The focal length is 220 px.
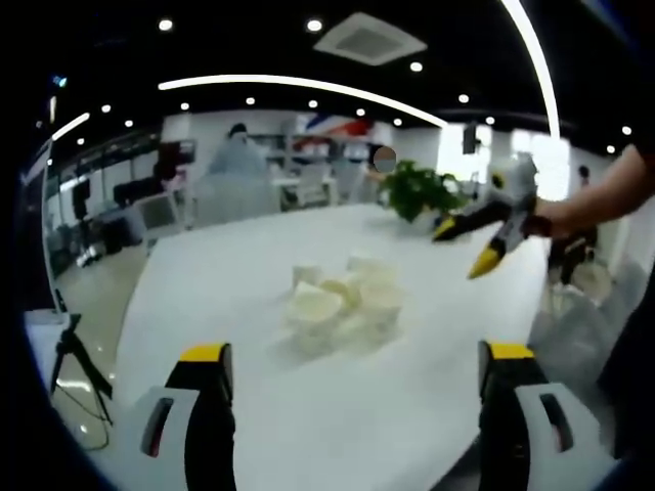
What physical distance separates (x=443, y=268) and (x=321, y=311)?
44.6 centimetres

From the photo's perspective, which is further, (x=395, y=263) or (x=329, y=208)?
(x=329, y=208)

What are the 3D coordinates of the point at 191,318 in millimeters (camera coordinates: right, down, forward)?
(-325, 137, 345)

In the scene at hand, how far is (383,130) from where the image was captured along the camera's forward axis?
5.947 metres

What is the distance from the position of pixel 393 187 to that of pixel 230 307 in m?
0.719

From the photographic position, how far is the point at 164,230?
118.3cm

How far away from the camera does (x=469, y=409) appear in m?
0.208

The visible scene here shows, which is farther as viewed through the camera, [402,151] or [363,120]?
[402,151]

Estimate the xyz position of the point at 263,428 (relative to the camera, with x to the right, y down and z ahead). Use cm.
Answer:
(-10.6, 21.5, 18.5)

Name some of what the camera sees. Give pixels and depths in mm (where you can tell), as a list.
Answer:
- person (235, 169)
- potted plant (420, 189): 755 mm
- white table (225, 266): 562 mm
- tripod (91, 370)

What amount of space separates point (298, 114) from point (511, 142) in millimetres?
5223

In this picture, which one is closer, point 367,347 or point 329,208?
point 367,347

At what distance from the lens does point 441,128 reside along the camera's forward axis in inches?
196.18

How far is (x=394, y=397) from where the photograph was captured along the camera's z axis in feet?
0.802

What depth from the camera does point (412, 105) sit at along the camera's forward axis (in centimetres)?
435.9

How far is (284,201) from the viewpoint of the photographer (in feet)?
3.980

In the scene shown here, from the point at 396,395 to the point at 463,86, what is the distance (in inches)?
196.09

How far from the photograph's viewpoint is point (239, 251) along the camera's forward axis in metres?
0.669
